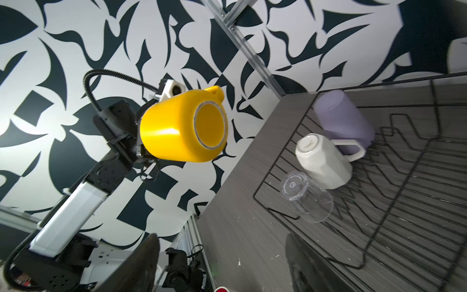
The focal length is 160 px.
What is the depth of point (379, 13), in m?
0.357
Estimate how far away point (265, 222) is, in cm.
47.6
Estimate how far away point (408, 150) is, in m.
0.322
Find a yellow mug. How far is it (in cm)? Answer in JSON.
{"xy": [184, 126], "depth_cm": 17.6}
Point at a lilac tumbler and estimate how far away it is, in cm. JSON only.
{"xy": [344, 124], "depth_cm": 33.2}
